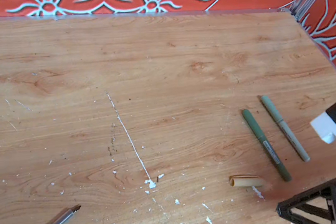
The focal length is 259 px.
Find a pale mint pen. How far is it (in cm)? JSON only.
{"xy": [285, 127], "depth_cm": 48.5}
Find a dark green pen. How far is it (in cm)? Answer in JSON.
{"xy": [266, 144], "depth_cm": 46.0}
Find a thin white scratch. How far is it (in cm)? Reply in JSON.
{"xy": [126, 132], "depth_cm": 42.1}
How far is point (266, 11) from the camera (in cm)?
70.3
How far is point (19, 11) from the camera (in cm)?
50.9
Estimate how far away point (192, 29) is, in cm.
59.1
